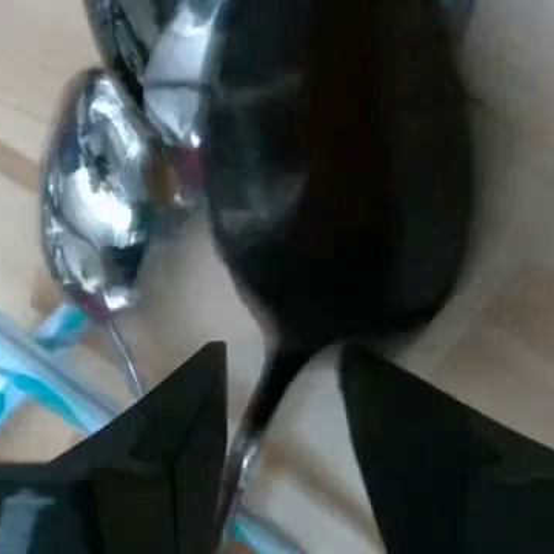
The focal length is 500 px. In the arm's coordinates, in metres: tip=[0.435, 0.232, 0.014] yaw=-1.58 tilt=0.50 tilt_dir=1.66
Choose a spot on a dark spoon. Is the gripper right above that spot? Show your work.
Dark spoon: pixel (336, 183)
Where the gripper would land: (291, 365)
Offset right in the picture: about 0.011 m
Offset up in the picture: about 0.043 m
Picture right, in the arm's axes = (cos(yaw), sin(yaw)) = (cos(-1.58), sin(-1.58)) = (-0.009, -1.000)
Picture up, in the arm's axes = (-sin(yaw), cos(yaw)) = (1.000, -0.009)
Move = offset right * picture right + offset up * picture up = 0.011 * (-0.009, -1.000) + 0.043 * (1.000, -0.009) = (0.043, -0.011) m
Goal = tip + move = (0.435, 0.232) + (0.043, -0.011) = (0.478, 0.221) m
Distance to move = sqrt(0.043^2 + (-0.011)^2) = 0.044 m
Lined up (within 0.02 m)? 0.044 >= 0.02, so no
